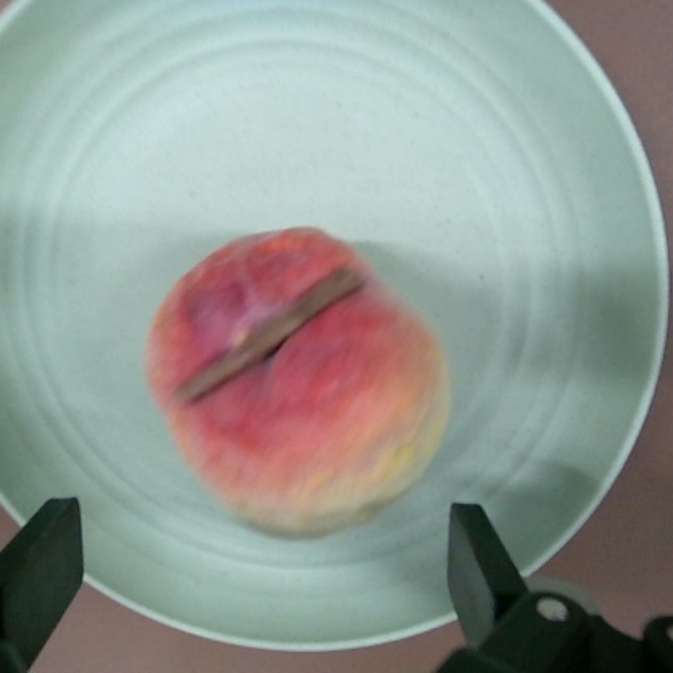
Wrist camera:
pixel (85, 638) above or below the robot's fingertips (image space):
below
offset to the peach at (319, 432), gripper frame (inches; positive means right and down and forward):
[0.5, -0.9, 0.1]
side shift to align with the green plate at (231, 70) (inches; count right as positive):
-0.6
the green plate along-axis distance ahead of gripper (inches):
1.8
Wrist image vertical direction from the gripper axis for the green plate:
up
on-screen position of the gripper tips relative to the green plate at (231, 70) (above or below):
below
